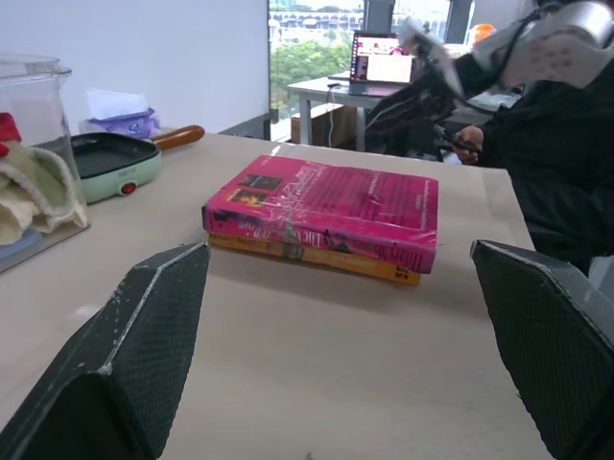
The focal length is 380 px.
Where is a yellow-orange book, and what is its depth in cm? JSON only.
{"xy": [317, 261], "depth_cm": 38.8}
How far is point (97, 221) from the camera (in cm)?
47.2
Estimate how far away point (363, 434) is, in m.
0.23
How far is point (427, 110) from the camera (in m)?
0.43
